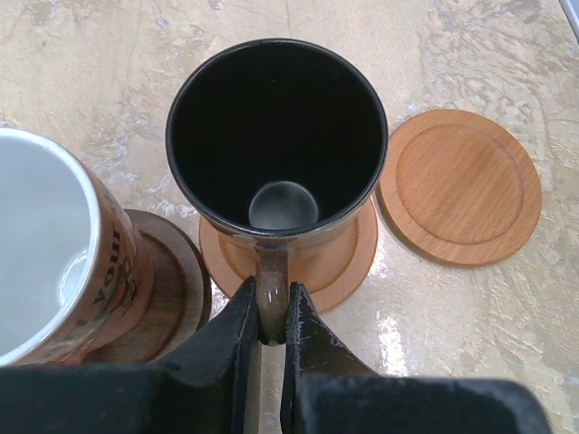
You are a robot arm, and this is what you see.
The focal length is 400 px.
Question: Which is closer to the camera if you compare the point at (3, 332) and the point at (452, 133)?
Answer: the point at (3, 332)

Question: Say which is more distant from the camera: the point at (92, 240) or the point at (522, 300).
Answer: the point at (522, 300)

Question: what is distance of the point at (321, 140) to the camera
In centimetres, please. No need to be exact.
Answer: about 16cm

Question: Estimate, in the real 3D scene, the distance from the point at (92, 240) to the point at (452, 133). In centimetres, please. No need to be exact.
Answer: about 19cm

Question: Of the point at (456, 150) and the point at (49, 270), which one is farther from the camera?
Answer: the point at (456, 150)

